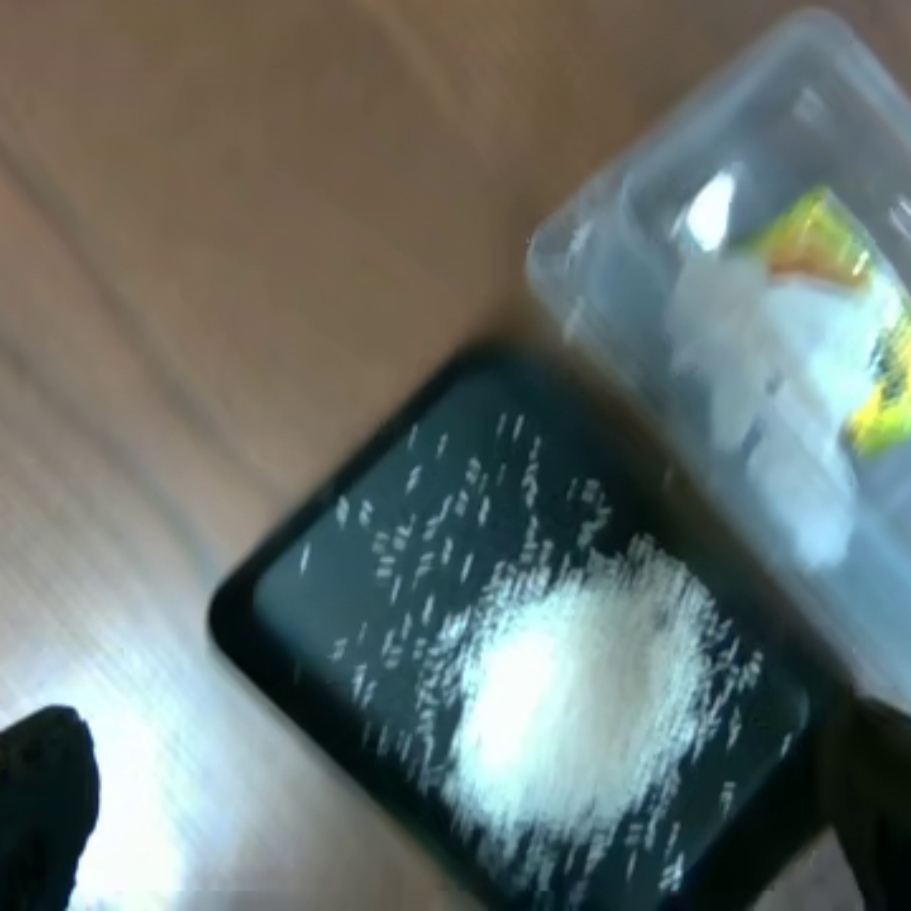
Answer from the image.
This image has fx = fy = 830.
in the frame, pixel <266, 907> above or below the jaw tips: below
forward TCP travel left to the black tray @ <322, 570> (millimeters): 256
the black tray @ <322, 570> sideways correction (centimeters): 6.2 left
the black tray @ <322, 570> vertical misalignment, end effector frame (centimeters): 14.8 down
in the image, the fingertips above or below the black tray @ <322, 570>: below
